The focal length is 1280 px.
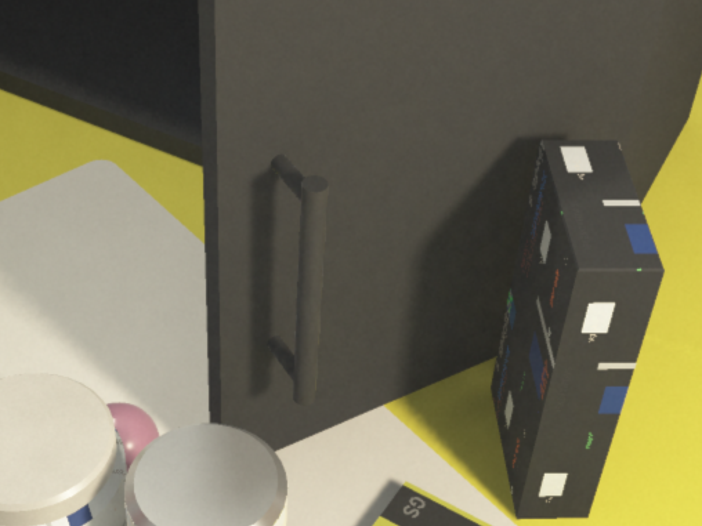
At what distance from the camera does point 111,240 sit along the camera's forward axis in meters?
0.796

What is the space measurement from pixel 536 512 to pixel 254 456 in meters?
0.194

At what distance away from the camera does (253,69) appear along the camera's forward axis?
504 millimetres

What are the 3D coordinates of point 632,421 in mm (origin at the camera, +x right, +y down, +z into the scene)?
(156, 88, 715)

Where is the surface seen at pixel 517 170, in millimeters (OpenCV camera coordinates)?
(83, -46, 638)

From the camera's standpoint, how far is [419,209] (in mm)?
616

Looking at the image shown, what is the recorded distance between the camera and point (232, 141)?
0.522 m

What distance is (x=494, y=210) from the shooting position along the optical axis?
649mm

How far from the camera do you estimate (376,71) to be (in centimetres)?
54.2

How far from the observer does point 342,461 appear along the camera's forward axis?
0.681 m

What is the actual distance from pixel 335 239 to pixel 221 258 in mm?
60

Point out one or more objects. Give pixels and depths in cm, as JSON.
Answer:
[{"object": "jar", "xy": [33, 488], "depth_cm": 51.5}, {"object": "box", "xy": [572, 326], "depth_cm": 56.4}]

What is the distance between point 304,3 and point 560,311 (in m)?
0.180

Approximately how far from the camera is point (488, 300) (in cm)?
69.8
